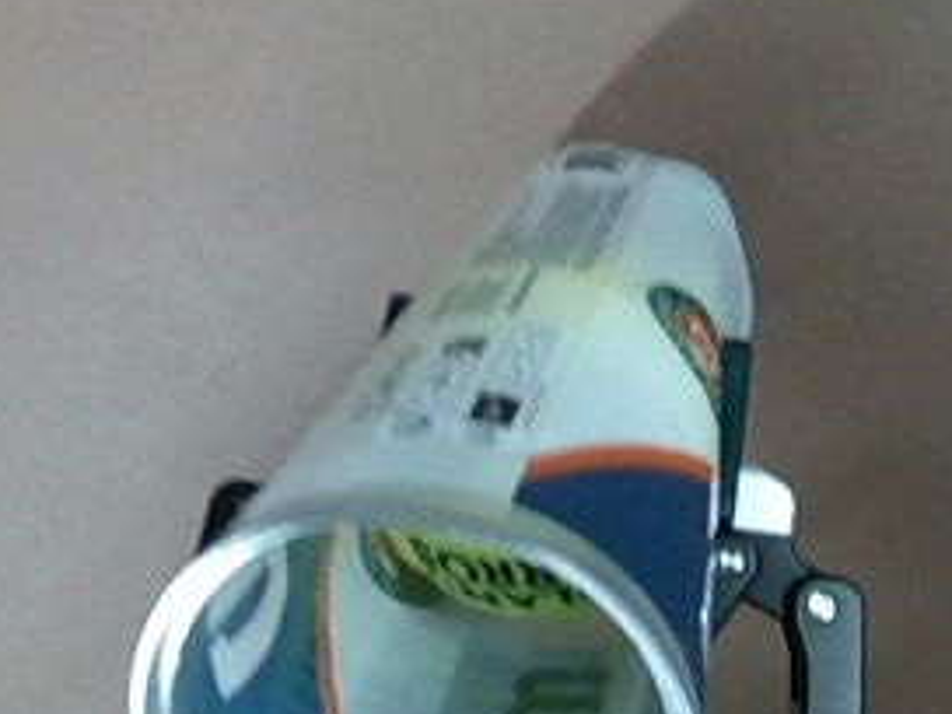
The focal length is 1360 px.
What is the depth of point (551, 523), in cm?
16.5
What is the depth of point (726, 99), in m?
0.344
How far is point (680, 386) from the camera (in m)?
0.213
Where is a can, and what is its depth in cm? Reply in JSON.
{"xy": [418, 691], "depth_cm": 21.2}
